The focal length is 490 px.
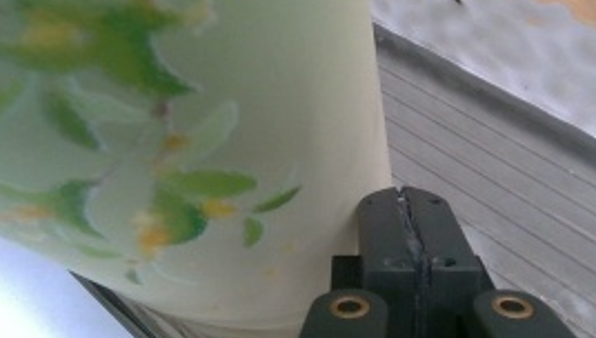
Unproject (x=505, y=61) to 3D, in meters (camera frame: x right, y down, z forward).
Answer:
(0.083, -0.043, 0.187)

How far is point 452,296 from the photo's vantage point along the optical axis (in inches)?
2.98

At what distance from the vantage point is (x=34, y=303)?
20.0 centimetres

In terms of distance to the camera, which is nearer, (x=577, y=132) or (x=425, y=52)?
(x=577, y=132)

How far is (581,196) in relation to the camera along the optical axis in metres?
0.169

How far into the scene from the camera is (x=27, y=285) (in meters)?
0.204

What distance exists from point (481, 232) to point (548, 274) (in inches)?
1.07

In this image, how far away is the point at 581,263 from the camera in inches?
6.20

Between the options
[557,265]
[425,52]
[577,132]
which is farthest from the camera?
[425,52]

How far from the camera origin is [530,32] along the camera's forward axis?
0.546ft

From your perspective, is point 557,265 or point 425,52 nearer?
point 557,265

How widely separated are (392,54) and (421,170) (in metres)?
0.061

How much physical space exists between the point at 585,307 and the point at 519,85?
0.091m

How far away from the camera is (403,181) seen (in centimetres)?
18.8

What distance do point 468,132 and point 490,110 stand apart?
0.56 inches

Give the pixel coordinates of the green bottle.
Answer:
(165, 101)

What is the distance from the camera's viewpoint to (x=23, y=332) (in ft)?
0.638

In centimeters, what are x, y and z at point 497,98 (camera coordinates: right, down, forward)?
(8.4, -3.0, 19.7)
